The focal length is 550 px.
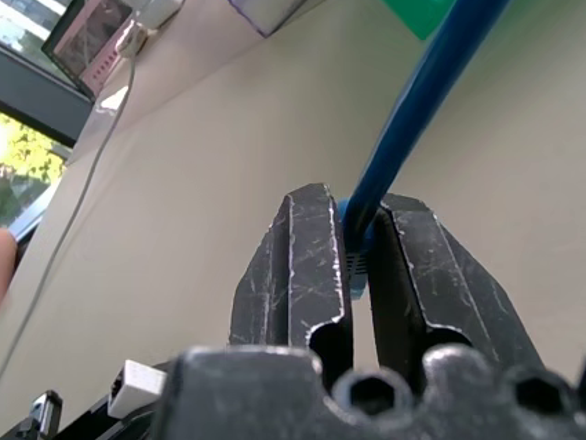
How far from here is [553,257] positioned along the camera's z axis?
15.5 cm

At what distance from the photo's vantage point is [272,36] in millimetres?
389

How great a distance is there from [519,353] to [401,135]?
0.03 m

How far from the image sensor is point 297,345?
61 millimetres

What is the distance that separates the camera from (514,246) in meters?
0.17

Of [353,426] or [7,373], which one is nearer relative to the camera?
[353,426]

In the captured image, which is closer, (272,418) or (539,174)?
(272,418)

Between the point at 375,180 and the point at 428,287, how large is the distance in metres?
0.02

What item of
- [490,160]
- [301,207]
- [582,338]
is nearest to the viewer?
[301,207]

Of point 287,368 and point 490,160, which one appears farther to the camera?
point 490,160

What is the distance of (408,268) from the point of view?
0.07 meters

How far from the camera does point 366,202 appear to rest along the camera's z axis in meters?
0.08

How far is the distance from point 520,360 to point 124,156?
22.36 inches

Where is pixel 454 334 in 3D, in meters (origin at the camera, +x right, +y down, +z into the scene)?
(0.019, 0.013, 0.064)

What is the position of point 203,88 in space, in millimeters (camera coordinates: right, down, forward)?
(-77, -113, 466)

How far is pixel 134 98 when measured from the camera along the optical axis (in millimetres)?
703

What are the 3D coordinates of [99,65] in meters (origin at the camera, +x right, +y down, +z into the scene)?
(-0.279, -0.224, 0.784)

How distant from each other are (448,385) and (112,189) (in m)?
0.53

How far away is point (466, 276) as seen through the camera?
72 mm

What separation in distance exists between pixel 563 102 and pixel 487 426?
0.15 m

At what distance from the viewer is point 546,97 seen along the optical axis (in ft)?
0.59

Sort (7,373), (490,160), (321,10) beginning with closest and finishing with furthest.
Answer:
(490,160), (321,10), (7,373)
